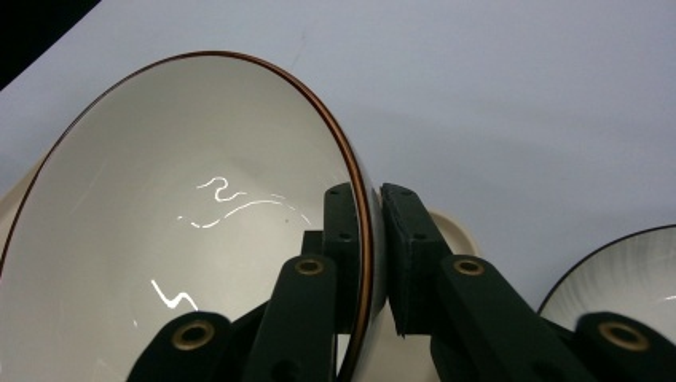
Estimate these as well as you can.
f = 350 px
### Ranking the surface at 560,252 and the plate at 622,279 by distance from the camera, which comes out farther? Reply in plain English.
For the surface at 560,252 versus the plate at 622,279, the deeper object is the surface at 560,252.

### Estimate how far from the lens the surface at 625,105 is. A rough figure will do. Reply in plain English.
The surface at 625,105 appears at a camera distance of 8 inches.

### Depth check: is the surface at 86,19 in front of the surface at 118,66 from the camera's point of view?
No

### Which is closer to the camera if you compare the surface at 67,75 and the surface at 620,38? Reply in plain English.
Between the surface at 67,75 and the surface at 620,38, the one more in the foreground is the surface at 620,38.

